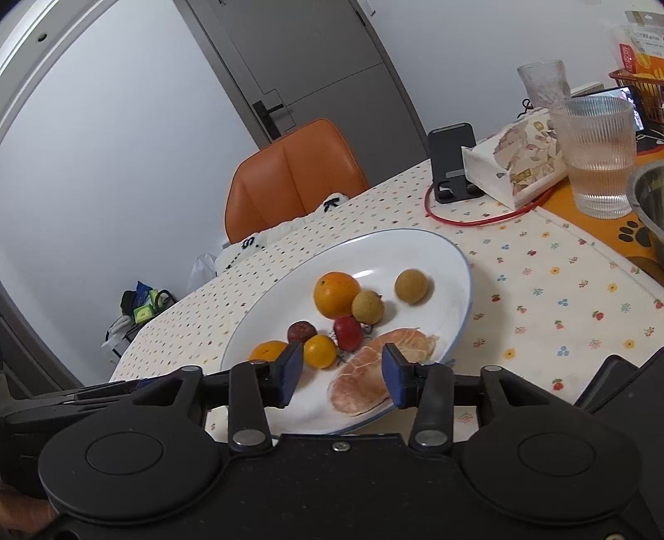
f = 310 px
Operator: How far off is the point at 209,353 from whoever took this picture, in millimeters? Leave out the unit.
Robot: 348
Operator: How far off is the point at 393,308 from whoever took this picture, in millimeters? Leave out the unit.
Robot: 248
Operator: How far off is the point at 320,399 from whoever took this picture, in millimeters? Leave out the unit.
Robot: 208
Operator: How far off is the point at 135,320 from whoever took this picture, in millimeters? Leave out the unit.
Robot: 1659
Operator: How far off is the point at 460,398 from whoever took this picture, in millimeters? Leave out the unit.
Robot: 87
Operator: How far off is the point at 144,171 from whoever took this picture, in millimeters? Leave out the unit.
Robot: 1515
